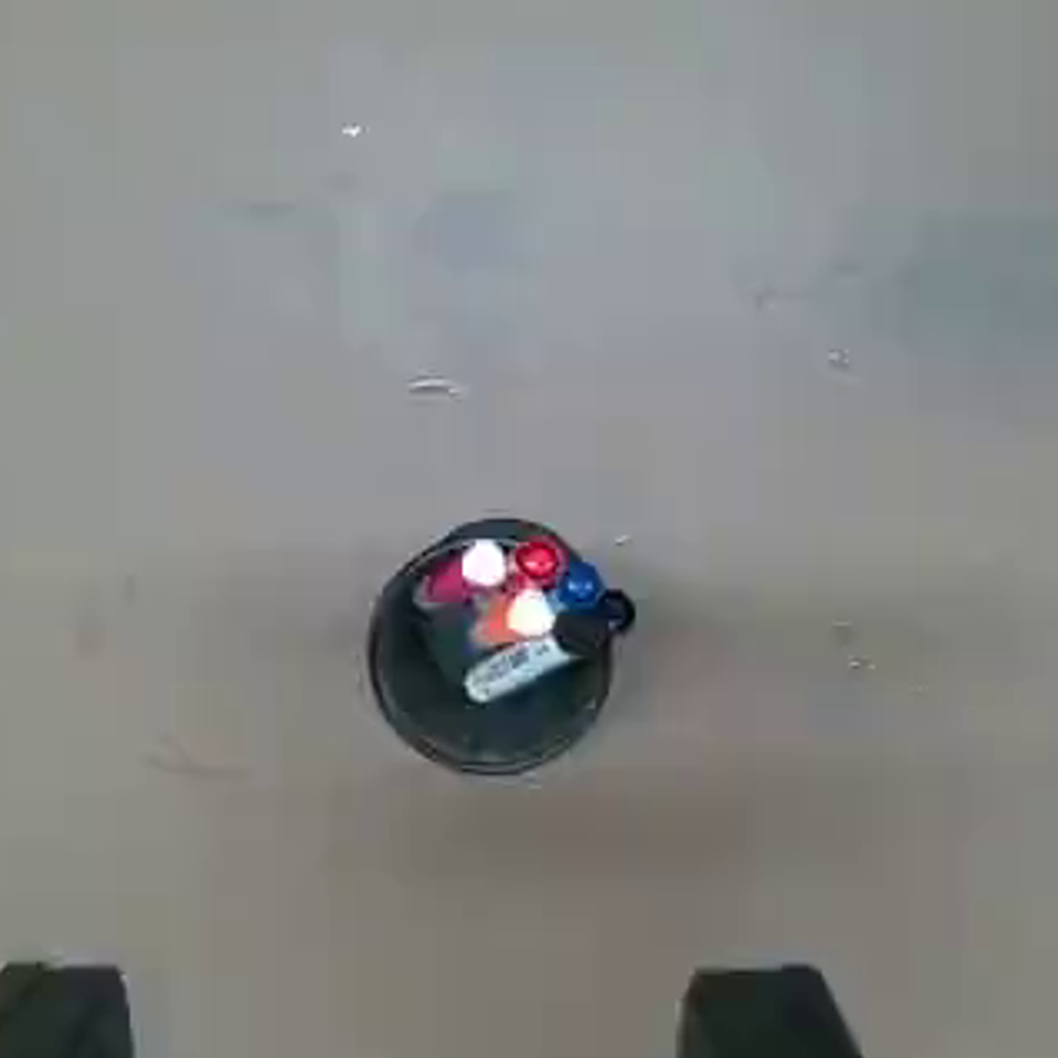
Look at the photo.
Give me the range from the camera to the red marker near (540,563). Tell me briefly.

That's 434 millimeters.

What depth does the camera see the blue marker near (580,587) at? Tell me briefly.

433 millimeters.

